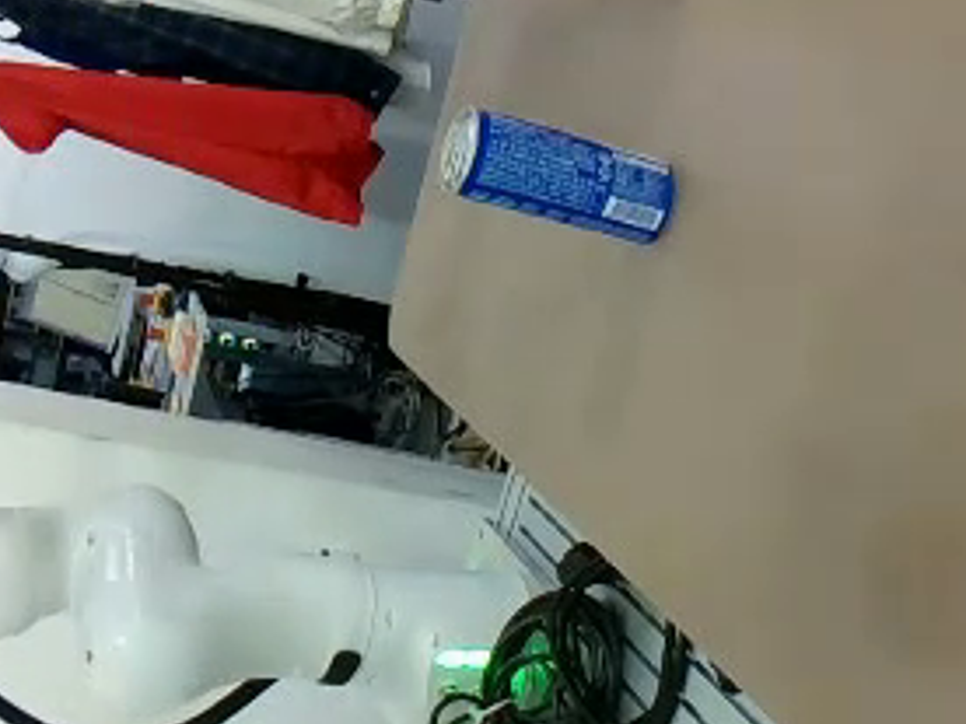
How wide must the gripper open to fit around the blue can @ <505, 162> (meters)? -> The blue can @ <505, 162>: about 0.051 meters.
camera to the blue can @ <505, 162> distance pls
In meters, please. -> About 0.695 meters from the camera.
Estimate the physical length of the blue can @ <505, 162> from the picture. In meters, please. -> Maybe 0.136 meters.
